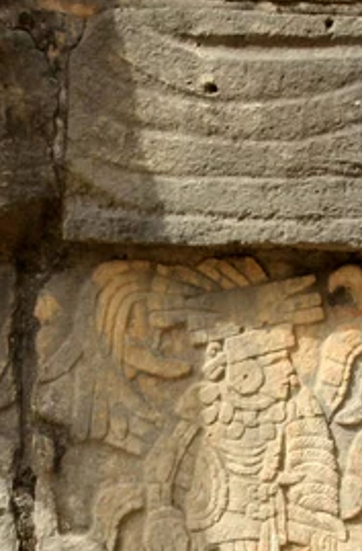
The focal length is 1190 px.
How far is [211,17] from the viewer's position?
231 cm

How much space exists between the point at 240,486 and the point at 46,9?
3.28 ft

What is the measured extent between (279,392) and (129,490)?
1.18 feet

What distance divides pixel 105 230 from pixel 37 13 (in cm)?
43

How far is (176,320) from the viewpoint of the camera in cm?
240

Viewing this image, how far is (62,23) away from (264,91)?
1.33 ft

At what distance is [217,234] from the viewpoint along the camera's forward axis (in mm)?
2289

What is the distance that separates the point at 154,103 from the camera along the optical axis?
229 cm

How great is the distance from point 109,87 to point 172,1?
0.20 m

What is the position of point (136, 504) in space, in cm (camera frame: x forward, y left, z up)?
(237, 9, -46)

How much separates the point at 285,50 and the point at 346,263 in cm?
43

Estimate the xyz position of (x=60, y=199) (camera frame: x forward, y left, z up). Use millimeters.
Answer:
(2345, 235, 146)

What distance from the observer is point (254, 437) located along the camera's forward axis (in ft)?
7.77

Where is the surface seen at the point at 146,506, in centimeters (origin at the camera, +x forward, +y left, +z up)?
(237, 7, -47)

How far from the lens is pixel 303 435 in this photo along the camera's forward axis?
2.37m

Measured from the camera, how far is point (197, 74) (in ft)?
7.53

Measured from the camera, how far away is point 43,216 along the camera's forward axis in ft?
7.87

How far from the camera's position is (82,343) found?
240cm
